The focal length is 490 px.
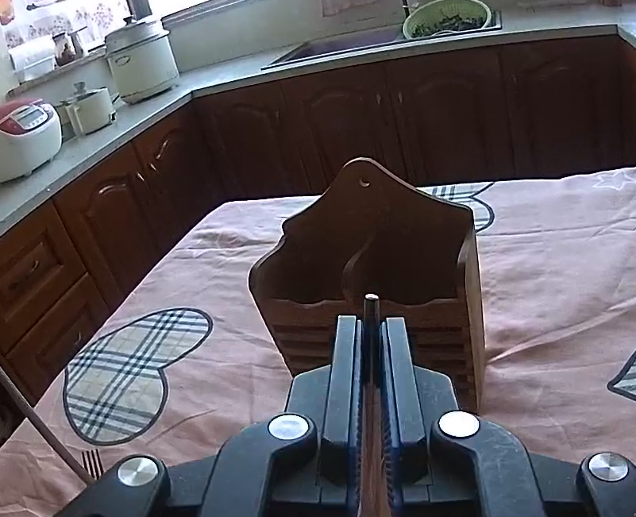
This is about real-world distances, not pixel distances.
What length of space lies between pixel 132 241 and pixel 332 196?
4.004ft

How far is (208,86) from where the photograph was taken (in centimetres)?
162.5

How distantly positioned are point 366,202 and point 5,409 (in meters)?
1.260

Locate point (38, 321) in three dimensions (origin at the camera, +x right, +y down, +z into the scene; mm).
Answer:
(-716, 177, 1101)

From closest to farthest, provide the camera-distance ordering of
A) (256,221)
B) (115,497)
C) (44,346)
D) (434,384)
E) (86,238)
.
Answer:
(115,497)
(434,384)
(256,221)
(44,346)
(86,238)

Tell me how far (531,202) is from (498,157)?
959mm

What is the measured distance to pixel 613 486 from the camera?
64mm

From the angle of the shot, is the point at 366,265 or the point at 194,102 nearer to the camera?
the point at 366,265

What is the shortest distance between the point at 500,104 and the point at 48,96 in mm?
1668

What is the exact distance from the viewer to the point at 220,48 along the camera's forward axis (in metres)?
2.150

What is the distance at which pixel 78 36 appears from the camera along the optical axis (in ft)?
5.886

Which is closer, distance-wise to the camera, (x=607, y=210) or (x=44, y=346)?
(x=607, y=210)

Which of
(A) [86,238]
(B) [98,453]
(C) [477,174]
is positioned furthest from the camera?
(C) [477,174]

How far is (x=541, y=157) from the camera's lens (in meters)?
1.384

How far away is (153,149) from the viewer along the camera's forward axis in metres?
1.498

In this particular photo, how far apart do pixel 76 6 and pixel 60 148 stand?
981mm

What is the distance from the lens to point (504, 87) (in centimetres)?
130.1

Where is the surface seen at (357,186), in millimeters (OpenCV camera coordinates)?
(28, -50, 339)

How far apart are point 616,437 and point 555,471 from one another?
28.0 centimetres

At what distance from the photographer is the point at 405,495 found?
0.074m

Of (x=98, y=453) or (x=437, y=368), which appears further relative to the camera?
(x=98, y=453)

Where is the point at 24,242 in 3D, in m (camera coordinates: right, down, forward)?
(-0.732, -0.019, 1.058)

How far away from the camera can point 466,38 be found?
4.107 feet
